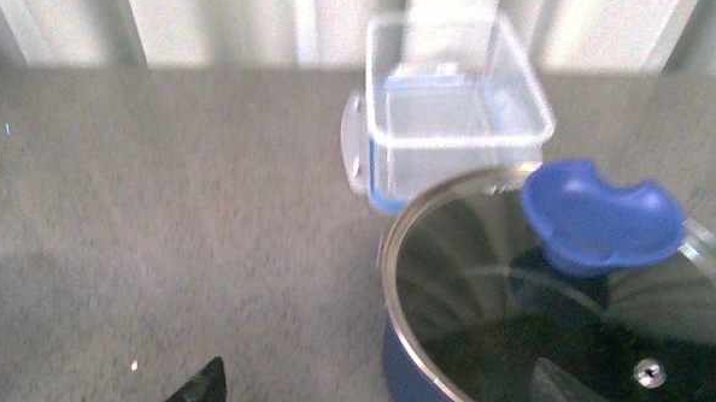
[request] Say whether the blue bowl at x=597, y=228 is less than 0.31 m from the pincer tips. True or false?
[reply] true
